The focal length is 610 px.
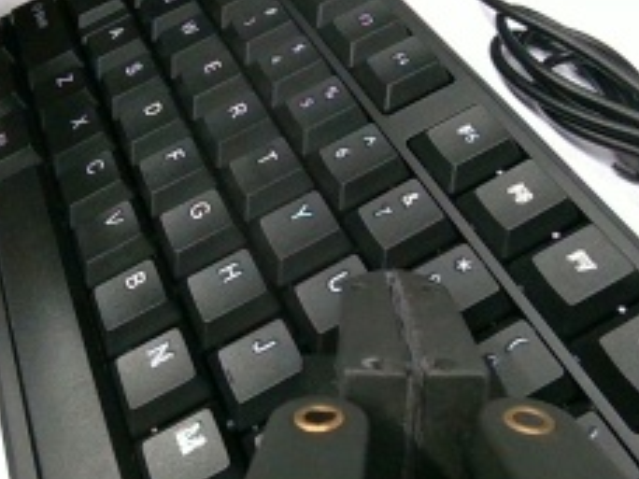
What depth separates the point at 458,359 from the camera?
0.070 meters

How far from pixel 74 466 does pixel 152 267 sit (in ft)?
0.140

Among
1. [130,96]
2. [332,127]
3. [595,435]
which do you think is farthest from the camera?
[130,96]

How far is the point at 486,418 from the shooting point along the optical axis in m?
0.065

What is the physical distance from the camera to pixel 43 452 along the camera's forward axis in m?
0.115

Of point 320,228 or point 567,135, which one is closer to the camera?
point 320,228

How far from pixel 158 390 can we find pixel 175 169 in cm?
5.5

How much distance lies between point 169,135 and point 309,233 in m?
0.050

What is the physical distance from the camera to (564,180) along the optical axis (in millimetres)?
124

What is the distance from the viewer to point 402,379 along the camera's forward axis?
6.8cm

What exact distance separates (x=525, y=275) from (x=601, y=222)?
0.71 inches

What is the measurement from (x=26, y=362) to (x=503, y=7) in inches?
5.85

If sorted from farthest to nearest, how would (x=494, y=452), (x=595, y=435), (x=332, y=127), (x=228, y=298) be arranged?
(x=332, y=127) → (x=228, y=298) → (x=595, y=435) → (x=494, y=452)

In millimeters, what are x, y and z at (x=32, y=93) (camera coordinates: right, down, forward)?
(-84, -42, 182)

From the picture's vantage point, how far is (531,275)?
113 millimetres

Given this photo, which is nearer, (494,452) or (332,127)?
(494,452)

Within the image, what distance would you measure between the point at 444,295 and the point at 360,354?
0.80 inches

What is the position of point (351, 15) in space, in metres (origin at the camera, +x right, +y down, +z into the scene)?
(0.008, -0.058, 0.161)

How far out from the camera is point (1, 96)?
17.8 centimetres

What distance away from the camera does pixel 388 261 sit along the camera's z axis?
4.77 inches

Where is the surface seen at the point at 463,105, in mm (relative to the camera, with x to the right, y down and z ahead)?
(33, -31, 141)

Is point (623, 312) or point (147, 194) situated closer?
point (623, 312)

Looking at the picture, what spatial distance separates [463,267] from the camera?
11.5 cm
